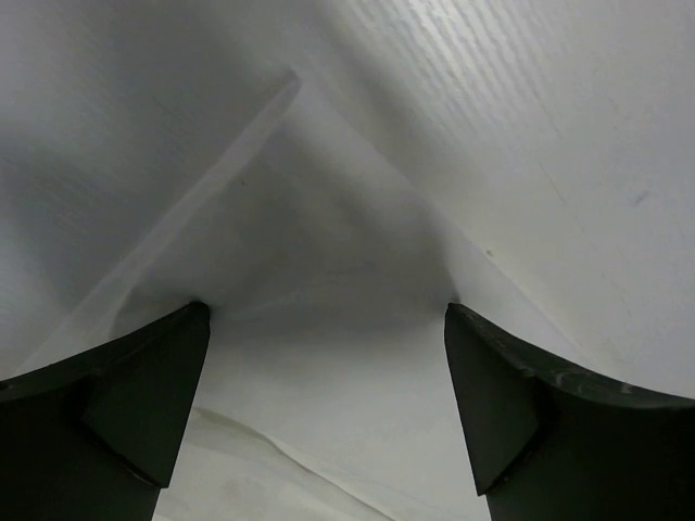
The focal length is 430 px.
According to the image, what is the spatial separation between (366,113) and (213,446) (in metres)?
0.163

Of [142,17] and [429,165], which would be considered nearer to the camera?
[142,17]

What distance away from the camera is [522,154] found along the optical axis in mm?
129

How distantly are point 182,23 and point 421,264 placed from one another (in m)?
0.099

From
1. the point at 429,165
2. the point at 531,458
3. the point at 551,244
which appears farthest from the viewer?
the point at 551,244

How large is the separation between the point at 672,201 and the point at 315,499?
21.7 cm

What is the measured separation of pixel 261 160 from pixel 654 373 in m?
0.209

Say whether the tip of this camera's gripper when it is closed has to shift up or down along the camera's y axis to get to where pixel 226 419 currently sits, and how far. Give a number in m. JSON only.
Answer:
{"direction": "down", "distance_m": 0.053}

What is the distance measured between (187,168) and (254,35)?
0.132ft

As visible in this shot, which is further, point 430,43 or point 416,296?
point 416,296

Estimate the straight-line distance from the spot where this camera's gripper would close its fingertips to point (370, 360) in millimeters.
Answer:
37

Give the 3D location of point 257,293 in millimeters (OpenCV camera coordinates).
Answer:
(-30, 12, 146)

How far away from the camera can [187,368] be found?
0.129 meters

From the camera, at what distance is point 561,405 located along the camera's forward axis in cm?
6.9

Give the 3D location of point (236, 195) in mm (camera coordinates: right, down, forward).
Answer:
(-32, -19, 126)

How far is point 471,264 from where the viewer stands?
15.0cm

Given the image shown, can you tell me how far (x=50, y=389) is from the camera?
72 mm

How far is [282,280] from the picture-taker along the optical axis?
144mm

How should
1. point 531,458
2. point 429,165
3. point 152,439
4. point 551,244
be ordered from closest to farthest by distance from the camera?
1. point 531,458
2. point 152,439
3. point 429,165
4. point 551,244

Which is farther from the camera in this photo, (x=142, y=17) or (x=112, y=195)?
(x=112, y=195)

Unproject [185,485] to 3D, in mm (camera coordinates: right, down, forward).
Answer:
(-80, 113, 208)

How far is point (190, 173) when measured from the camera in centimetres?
12.0

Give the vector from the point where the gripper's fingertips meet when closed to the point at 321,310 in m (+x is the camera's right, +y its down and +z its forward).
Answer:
(-0.003, 0.002, 0.005)

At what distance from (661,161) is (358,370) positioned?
0.424 ft

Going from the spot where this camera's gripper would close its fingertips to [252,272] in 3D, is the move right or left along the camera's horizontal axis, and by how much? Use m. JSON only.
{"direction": "left", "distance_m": 0.026}

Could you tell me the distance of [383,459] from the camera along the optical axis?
0.217m

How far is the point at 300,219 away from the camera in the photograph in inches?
5.22
